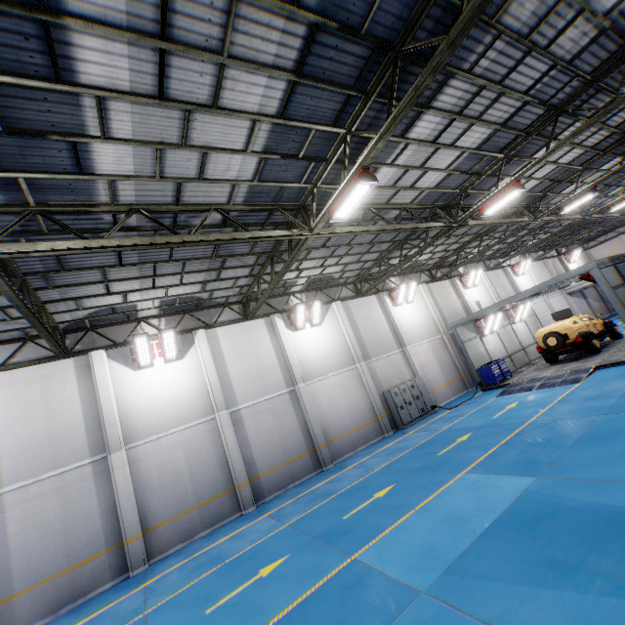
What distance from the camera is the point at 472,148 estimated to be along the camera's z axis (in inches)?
417

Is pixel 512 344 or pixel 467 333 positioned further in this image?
pixel 512 344

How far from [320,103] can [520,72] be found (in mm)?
5606

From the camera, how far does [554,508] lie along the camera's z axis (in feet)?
19.0

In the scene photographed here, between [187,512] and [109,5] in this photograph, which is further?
[187,512]

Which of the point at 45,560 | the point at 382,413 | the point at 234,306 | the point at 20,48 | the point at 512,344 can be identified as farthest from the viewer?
the point at 512,344

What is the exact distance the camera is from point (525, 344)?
22641mm

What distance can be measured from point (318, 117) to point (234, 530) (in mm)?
13190

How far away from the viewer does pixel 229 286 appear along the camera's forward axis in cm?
1414

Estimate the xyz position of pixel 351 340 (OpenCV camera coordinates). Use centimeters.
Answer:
(223, 161, 1809)

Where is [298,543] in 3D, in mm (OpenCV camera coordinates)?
(-376, 6126, 8289)

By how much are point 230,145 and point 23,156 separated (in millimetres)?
3778

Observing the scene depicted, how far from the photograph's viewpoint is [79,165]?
612cm

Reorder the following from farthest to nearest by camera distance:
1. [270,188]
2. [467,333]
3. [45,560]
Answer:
1. [467,333]
2. [45,560]
3. [270,188]

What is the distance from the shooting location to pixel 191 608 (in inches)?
278

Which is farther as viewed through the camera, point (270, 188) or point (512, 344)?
point (512, 344)

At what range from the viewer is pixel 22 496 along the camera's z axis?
1022cm

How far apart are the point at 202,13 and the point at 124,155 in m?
3.04

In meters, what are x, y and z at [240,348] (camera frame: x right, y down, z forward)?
(-3.52, 1.75, 15.30)

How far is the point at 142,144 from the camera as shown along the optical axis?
6164 millimetres

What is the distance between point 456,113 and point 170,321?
13.4 metres

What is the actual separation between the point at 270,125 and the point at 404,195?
685cm

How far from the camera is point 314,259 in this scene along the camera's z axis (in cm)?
1452
